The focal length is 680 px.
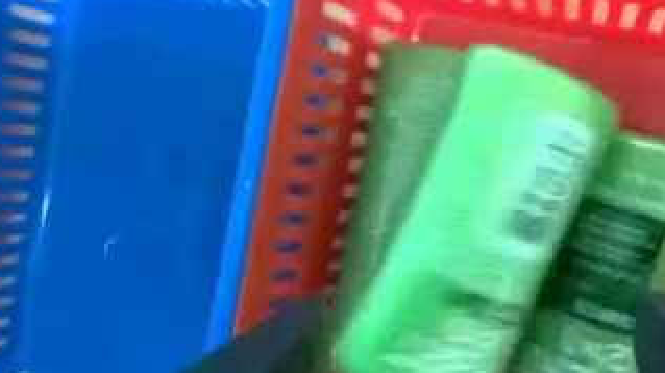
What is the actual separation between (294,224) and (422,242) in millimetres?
34

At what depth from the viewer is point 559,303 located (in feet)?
0.51

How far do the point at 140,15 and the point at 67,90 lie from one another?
0.116ft

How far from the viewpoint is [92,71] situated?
230mm

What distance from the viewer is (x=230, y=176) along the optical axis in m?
0.21

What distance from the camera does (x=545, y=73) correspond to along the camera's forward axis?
13.9 cm

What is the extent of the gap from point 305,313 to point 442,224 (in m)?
0.06

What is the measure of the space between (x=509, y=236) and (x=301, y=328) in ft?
0.21

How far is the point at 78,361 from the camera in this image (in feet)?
0.77

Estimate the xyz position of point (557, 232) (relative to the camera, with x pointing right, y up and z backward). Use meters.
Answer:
(0.049, -0.010, -0.144)

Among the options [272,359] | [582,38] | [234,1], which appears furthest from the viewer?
[234,1]

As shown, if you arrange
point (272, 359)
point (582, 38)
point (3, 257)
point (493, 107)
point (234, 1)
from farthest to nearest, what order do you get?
point (3, 257) → point (234, 1) → point (582, 38) → point (493, 107) → point (272, 359)

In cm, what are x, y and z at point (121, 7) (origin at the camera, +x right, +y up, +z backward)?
(-6.4, 5.5, -22.4)

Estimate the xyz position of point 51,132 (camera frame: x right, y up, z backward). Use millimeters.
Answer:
(-89, 17, -234)

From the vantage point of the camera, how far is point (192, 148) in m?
0.22

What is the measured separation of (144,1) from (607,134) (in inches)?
5.72

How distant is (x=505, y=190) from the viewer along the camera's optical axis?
140mm

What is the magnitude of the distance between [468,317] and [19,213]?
0.16 metres

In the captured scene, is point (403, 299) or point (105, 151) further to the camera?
point (105, 151)

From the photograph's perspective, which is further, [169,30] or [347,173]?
[169,30]

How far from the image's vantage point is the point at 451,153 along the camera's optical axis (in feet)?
0.47

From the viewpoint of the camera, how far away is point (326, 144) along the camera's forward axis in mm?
169

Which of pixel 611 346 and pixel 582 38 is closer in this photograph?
pixel 611 346
